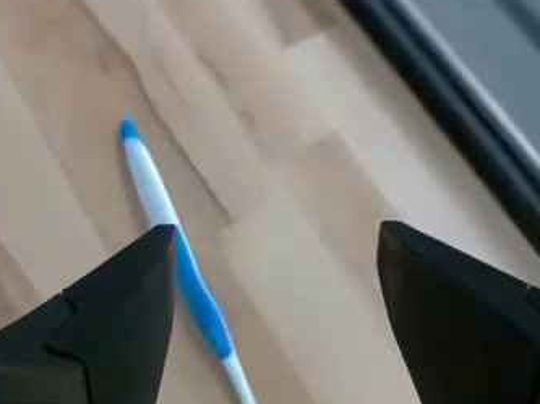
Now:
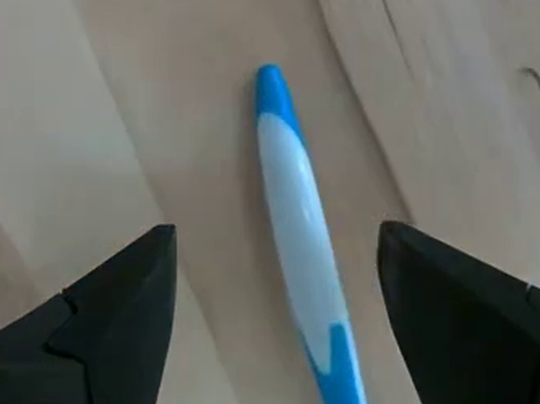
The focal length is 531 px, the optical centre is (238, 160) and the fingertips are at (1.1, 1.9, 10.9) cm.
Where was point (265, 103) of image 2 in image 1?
[127, 134]
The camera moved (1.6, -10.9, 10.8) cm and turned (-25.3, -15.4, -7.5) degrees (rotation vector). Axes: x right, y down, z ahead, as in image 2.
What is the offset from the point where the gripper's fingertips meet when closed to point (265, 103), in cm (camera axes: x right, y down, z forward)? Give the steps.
Same point in image 1: (127, 134)
Lens distortion: small
Without the rotation = (127, 134) rotated by (25.3, 15.4, 7.5) degrees = (290, -128)
Disparity in y = -128 - 103 = -231 px
Pixels from centre = -128 - 160 = -288 px
Depth = (focal length * move down - pixels from centre * move ahead) / disparity = (531 * (-10.9) - (-288) * 10.8) / (-231) = (-5787.9 - (-3110.4)) / (-231) = -2677.5 / (-231) = 11.6 cm
Right of the camera = (x - centre x) * depth / focal length = (265 - 238) * 11.6 / 531 = 0.6 cm
Down from the camera = (y - centre y) * depth / focal length = (103 - 160) * 11.6 / 531 = -1.2 cm
From the fingertips = (right, down, depth) - fingertips = (0.6, -1.2, 11.6) - (1.1, 1.9, 10.9) = (-0.5, -3.1, 0.7) cm
If I closed now, would that point be between the fingertips? no
